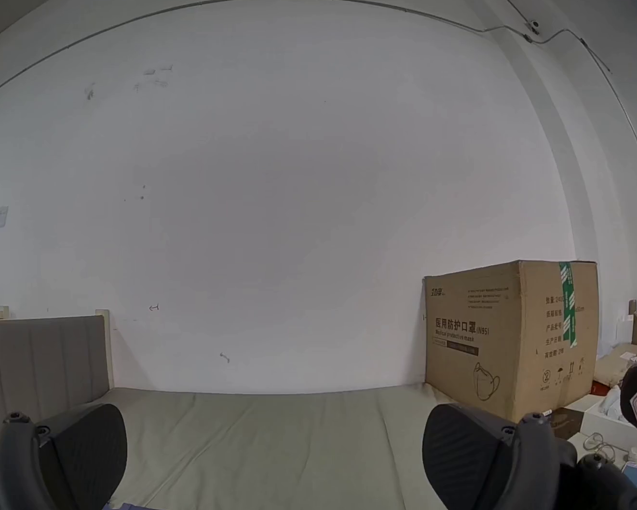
Ranking the surface at (100, 216) and the surface at (436, 127) by depth, the farther comes out as the surface at (436, 127).
In this photo, of the surface at (288, 489) and the surface at (375, 305), the more distant one is the surface at (375, 305).
The real-world distance between the surface at (375, 305) and the surface at (436, 127) is approximately 1.07 m.
Measured from the camera, the surface at (190, 106) is 1.27 m away.
Between the surface at (100, 216) and the surface at (190, 106), the distance is 0.78 m.
The surface at (515, 287) and the surface at (358, 115) differ in depth, and the closer of them is the surface at (515, 287).
The surface at (358, 115) and the surface at (288, 489) sit about 1.58 m from each other.
